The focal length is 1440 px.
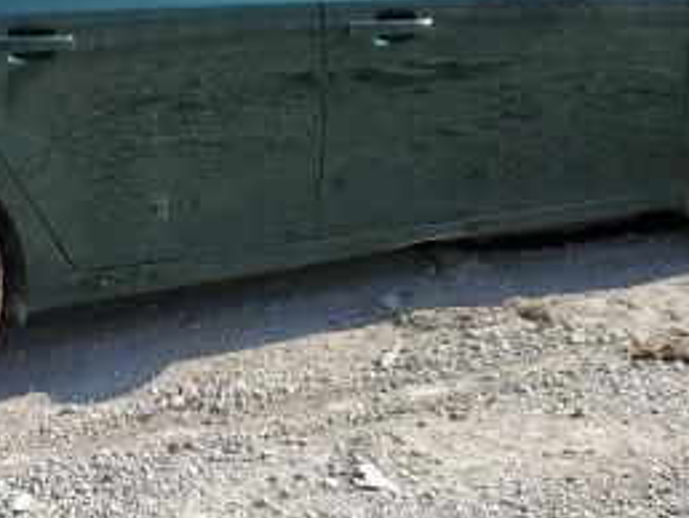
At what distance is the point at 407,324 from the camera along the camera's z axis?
14.1 ft

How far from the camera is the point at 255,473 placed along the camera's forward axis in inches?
137

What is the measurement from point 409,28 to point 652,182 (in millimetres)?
1017

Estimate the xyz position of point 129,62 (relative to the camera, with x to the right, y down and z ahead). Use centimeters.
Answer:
(-55, -51, 367)

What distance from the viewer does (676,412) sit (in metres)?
3.82

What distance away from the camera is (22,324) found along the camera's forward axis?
4.09m

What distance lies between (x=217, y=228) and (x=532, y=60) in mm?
1040

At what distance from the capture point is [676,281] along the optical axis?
4.63m

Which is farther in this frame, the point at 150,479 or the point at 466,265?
the point at 466,265

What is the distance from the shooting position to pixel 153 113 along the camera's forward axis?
12.3 ft

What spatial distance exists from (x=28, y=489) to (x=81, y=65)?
3.54 ft

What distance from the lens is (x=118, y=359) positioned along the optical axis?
161 inches

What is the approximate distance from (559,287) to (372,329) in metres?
0.67

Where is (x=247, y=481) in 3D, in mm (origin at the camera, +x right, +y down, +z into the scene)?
(-234, 533, 3445)

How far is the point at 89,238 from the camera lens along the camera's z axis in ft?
12.4

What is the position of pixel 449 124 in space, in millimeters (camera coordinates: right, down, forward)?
(295, -383, 4135)

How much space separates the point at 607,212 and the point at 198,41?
1469 millimetres

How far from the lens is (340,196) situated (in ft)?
13.3

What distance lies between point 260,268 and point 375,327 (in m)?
0.44

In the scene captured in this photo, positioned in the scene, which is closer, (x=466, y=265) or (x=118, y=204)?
(x=118, y=204)
